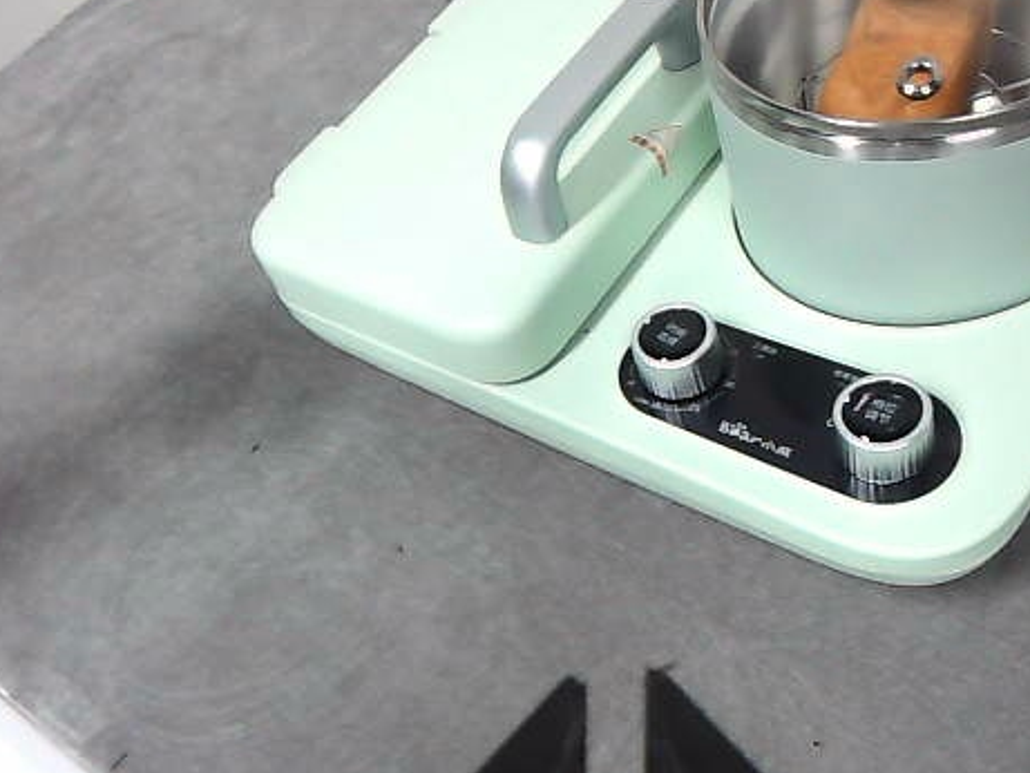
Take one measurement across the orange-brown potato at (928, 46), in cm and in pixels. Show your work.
Physical size: about 5.0 cm
Endpoints: (845, 46), (988, 46)
Size in the image = 988 - 845 = 143 px
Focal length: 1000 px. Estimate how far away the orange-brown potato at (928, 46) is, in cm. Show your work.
Depth = focal length * physical size / size in the image = 1000 * 5.0 / 143 = 35.0 cm
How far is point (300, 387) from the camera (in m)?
0.520
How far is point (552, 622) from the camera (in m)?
0.410
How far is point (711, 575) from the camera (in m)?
0.405
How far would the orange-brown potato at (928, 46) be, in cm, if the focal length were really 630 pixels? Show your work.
Depth = focal length * physical size / size in the image = 630 * 5.0 / 143 = 22.0 cm
